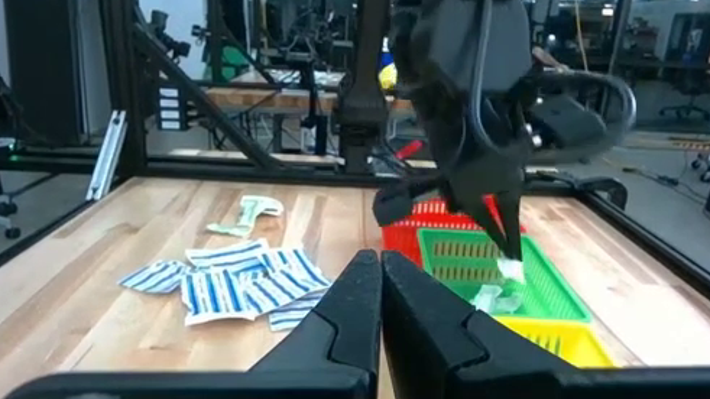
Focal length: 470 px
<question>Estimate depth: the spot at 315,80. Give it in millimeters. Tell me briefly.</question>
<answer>The spot at 315,80 is at a depth of 1846 millimeters.</answer>
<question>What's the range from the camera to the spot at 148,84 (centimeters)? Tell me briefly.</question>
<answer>The depth of the spot at 148,84 is 75.2 centimeters.</answer>
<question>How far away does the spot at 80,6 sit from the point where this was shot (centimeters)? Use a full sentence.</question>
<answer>From the lens, the spot at 80,6 is about 319.3 centimeters away.</answer>
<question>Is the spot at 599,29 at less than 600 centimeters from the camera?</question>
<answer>yes</answer>
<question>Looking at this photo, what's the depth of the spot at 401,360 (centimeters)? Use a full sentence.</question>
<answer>Along the camera's viewing axis, the spot at 401,360 is 8.8 centimeters out.</answer>
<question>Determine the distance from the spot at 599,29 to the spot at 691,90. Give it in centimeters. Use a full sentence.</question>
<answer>The segment joining the spot at 599,29 and the spot at 691,90 has a length of 106.4 centimeters.</answer>
